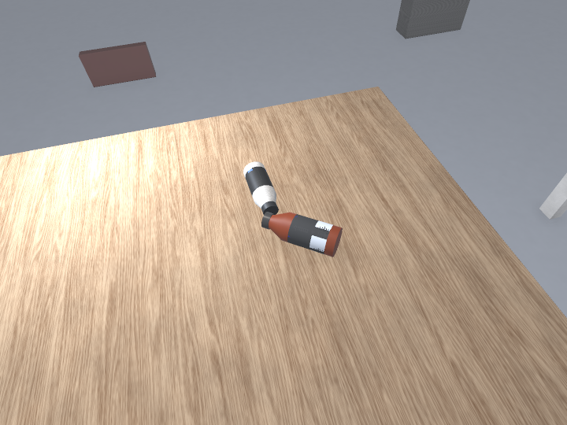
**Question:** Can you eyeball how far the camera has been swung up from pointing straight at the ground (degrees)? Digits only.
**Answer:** 40

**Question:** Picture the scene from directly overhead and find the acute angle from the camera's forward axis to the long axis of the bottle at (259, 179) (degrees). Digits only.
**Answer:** 16

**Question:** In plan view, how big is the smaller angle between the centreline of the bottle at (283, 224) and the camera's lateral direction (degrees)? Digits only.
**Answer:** 23

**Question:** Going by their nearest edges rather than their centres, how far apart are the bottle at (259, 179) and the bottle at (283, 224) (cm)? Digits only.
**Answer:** 0.6

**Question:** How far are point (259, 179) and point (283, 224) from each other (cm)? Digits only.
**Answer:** 12.5

